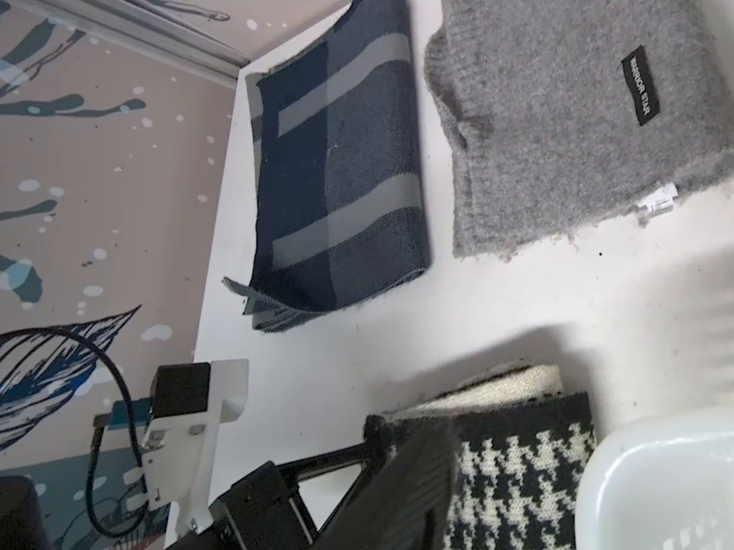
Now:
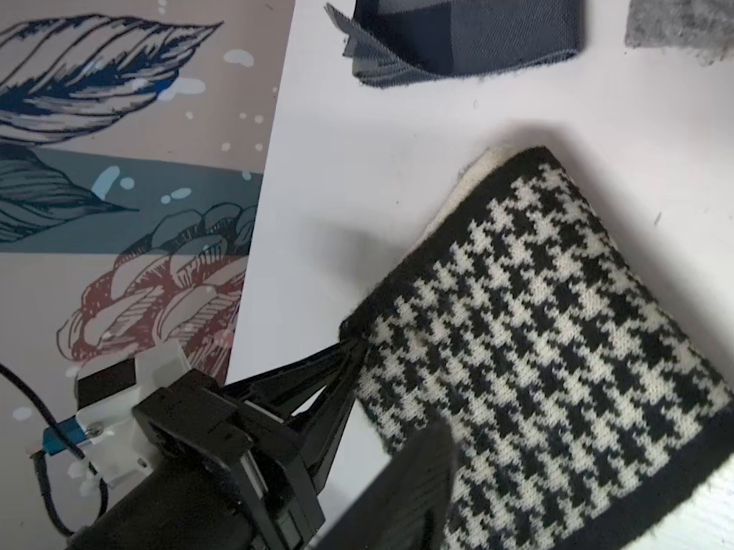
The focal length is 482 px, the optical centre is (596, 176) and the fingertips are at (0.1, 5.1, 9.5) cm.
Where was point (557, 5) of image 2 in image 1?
[404, 237]
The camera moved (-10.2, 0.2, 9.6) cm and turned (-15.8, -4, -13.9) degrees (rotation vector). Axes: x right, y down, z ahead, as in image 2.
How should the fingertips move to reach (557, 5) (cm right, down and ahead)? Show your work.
Same point in image 1: (404, 237)
Lens distortion: small
Without the rotation = (404, 237) rotated by (15.8, 4, 13.9) degrees = (446, 61)
Shift in x = 446 - 557 = -111 px
Pixels from centre = 446 - 596 = -150 px
Depth = (focal length · move right - pixels from centre · move ahead) / shift = (482 · (-10.2) - (-150) · 9.6) / (-111) = (-4916.4 - (-1440)) / (-111) = -3476.4 / (-111) = 31.3 cm
Right of the camera ≈ -2.6 cm
Down from the camera ≈ -10.4 cm
From the fingertips = (right, down, depth) - fingertips = (-2.6, -10.4, 31.3) - (0.1, 5.1, 9.5) = (-2.7, -15.5, 21.8) cm
Would the fingertips close on that exact spot? no
